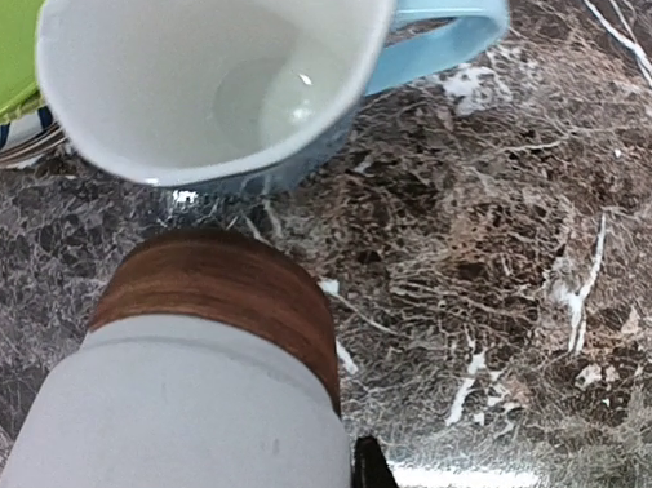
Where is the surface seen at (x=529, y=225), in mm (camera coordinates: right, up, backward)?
(95, 8, -192)

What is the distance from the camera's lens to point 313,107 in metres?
0.189

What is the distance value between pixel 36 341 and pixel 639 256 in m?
0.321

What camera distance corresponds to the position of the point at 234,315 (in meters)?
0.083

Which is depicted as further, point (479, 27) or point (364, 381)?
point (364, 381)

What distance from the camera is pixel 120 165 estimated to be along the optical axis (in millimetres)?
80

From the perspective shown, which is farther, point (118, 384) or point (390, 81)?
point (390, 81)

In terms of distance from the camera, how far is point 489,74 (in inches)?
7.43

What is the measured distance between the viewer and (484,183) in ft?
0.628

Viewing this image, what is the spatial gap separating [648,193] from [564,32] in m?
0.095

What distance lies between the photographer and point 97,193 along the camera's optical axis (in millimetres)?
194

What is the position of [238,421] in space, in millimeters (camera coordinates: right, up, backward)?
(-14, -28, -64)

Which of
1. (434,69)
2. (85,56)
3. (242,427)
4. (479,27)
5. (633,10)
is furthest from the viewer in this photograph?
(633,10)

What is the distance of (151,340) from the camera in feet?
0.236

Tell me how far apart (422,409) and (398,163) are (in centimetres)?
11.5

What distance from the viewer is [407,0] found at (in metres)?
0.090

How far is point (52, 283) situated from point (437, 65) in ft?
0.666
